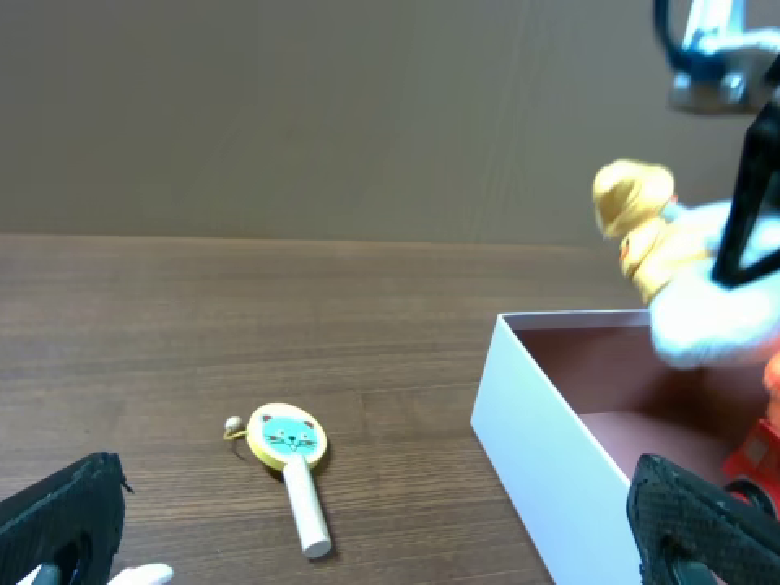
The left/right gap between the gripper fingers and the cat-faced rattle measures 0.058 m left.
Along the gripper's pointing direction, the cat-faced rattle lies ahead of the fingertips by 0.175 m.
